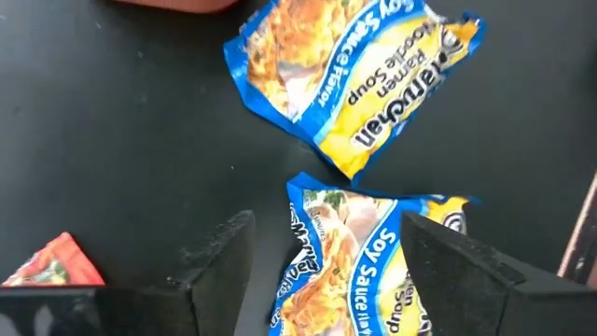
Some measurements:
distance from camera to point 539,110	219 mm
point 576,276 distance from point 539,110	133 mm
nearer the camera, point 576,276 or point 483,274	point 483,274
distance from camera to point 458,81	212 mm
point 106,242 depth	204 mm
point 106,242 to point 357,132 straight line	183 mm
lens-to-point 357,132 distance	186 mm
